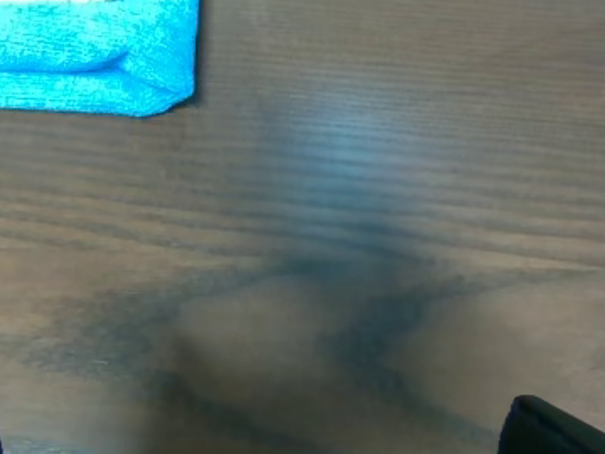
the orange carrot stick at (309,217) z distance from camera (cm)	not found
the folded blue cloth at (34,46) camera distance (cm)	20.4
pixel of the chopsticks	not in frame
